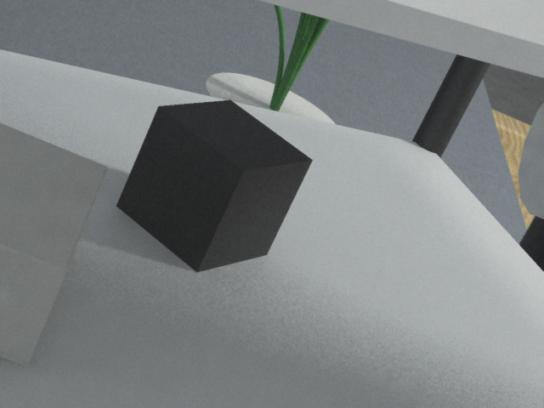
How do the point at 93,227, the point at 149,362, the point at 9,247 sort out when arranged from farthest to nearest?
the point at 93,227 → the point at 149,362 → the point at 9,247

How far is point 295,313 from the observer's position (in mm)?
530

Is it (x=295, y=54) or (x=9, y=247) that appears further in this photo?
(x=295, y=54)

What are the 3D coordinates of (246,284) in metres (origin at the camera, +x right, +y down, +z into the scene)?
(-0.010, 0.032, 0.534)

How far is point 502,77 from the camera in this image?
430.7 cm

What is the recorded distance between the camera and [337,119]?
1278mm

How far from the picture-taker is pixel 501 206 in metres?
1.256

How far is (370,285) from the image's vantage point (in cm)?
57.9

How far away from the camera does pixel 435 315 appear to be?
1.903 ft

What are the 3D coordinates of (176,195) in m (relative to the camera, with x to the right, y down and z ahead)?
(-0.037, -0.003, 0.527)

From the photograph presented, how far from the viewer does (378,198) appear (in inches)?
26.31

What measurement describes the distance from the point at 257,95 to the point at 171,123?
442 mm

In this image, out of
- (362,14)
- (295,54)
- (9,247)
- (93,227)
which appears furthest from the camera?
(295,54)

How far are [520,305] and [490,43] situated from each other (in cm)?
30.6

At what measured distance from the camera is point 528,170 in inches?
34.83

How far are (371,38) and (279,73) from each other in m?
0.634

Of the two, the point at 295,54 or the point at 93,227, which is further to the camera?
the point at 295,54

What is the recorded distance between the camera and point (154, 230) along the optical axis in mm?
535

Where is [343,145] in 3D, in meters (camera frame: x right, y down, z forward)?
(0.038, -0.031, 0.712)

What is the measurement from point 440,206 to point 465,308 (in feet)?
0.341

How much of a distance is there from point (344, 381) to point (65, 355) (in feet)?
0.370

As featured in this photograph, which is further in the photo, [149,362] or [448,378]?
[448,378]

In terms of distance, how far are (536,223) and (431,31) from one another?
1.885 ft
